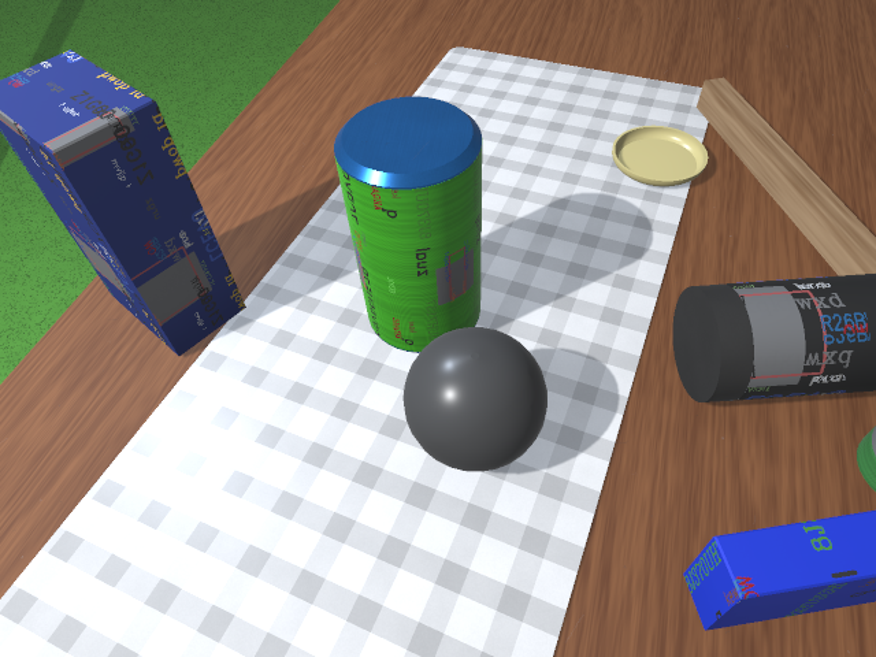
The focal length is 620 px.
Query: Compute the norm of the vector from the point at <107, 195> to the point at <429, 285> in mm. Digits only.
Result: 149
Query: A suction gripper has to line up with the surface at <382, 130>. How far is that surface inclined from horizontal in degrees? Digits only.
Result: 0
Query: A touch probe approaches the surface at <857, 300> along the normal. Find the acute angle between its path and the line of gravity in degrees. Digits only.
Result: 5
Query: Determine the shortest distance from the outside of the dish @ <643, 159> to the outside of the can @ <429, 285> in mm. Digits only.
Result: 146
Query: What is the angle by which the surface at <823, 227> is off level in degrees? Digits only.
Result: 90
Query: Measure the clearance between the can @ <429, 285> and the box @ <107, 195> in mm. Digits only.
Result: 75
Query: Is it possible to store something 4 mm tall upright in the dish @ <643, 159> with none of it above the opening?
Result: yes
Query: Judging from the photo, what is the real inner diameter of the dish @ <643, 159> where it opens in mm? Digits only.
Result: 61
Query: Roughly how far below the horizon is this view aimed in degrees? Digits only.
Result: 51
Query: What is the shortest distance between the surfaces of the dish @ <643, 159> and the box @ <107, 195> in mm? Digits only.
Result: 267
